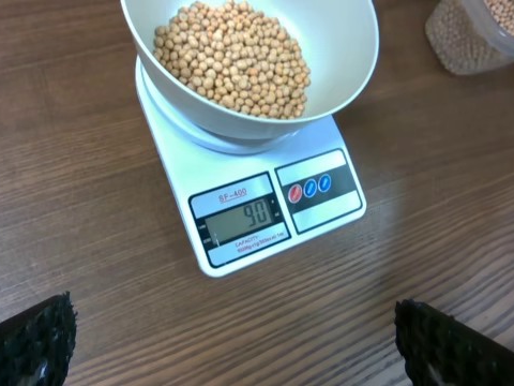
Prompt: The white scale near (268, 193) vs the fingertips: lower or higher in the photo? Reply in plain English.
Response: In the photo, the white scale near (268, 193) appears higher than the fingertips.

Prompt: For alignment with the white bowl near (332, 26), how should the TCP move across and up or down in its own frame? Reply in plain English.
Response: The sideways and vertical offset from the gripper's axis to the white bowl near (332, 26) is 6.8 cm to the right and 7.1 cm up.

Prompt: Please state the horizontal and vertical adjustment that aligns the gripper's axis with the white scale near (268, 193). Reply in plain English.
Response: It's 1.9 cm to the right and 4.5 cm down in the gripper's frame.

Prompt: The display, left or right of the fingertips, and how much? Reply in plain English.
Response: Close to 1.0 cm to the left.

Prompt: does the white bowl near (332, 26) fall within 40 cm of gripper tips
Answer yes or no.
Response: yes

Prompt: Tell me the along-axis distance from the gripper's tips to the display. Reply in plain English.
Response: The display: 14.8 cm.

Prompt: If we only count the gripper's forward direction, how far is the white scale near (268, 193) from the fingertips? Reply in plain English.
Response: Approx. 17.0 cm.

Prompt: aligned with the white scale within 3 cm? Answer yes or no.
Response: no

